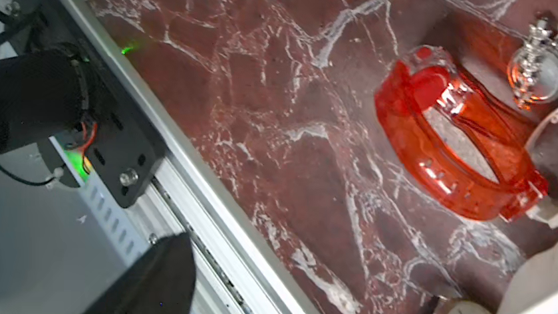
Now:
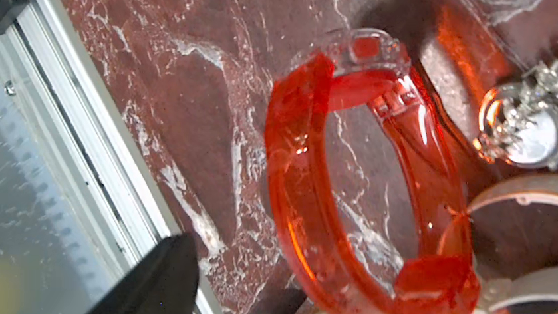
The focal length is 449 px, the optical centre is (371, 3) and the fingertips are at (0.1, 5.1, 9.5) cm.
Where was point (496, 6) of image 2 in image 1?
[494, 7]
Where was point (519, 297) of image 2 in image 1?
out of view
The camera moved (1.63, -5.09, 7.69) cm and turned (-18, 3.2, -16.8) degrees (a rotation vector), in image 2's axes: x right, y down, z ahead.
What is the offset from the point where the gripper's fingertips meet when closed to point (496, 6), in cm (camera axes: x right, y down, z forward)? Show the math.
Same point in image 1: (494, 7)
Lens distortion: small
With the camera's turn undone = (494, 7) rotated by (18, -3.2, 16.8) degrees = (486, -102)
Disparity in y = -102 - 6 = -108 px
Pixels from centre = -102 - 3 = -105 px
Depth = (focal length × move down - pixels from centre × move ahead) / disparity = (449 × (-5.09) - (-105) × 7.69) / (-108) = (-2285.41 - (-807.45)) / (-108) = -1477.96 / (-108) = 13.7 cm
Right of the camera = (x - centre x) × depth / focal length = (496 - 371) × 13.7 / 449 = 3.8 cm
Down from the camera = (y - centre y) × depth / focal length = (6 - 3) × 13.7 / 449 = 0.1 cm
Offset = (right, down, depth) - fingertips = (3.8, 0.1, 13.7) - (0.1, 5.1, 9.5) = (3.7, -5.0, 4.2) cm
Would closing now pinch that exact spot? no
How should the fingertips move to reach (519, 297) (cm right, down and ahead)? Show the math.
Same point in image 1: out of view, so can't triangulate
Depth by eye ≈ 13.3 cm
Right of the camera ≈ 4.4 cm
Down from the camera ≈ 8.1 cm
Offset = (right, down, depth) - fingertips = (4.4, 8.1, 13.3) - (0.1, 5.1, 9.5) = (4.3, 3.0, 3.8) cm
Would closing now pinch that exact spot? no
